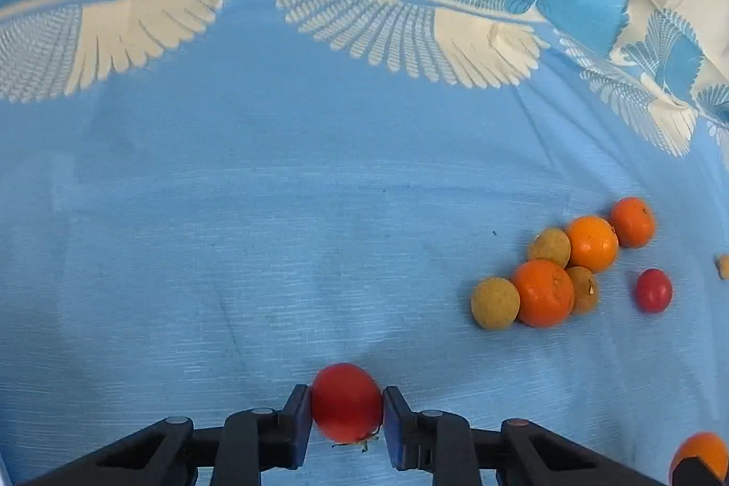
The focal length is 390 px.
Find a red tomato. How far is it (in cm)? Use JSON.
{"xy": [346, 402], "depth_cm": 13.5}
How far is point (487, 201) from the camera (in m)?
0.220
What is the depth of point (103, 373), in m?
0.149
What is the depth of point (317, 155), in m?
0.208
